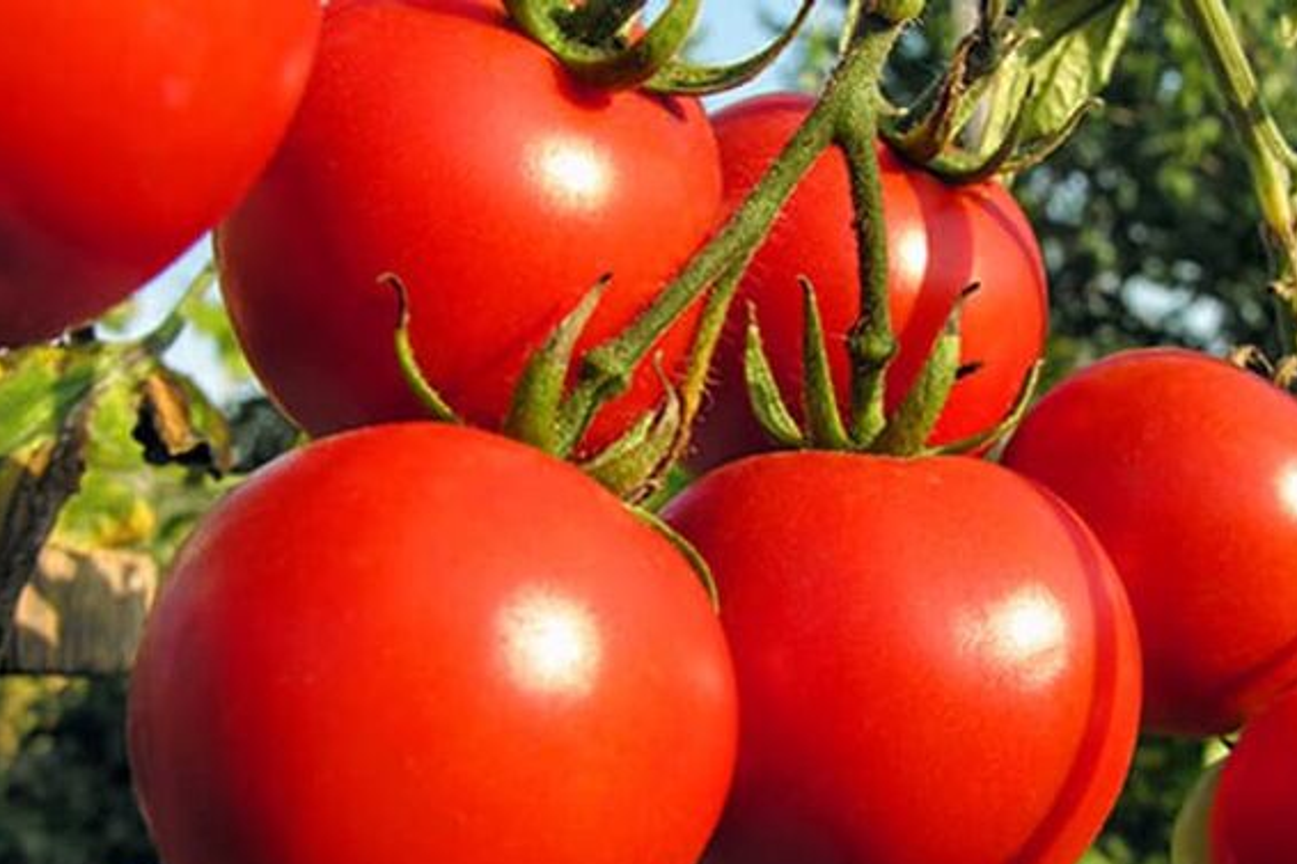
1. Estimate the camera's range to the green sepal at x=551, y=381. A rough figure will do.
474 mm
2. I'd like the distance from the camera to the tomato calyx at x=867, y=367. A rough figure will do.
519 mm
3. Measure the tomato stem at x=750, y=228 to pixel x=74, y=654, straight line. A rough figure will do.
402 mm
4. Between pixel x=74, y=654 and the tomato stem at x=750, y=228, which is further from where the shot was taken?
Pixel x=74, y=654
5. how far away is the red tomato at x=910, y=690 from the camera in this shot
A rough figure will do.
498 mm
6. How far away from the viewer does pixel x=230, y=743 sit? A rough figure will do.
450 mm
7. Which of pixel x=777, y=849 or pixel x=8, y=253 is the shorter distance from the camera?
Pixel x=8, y=253
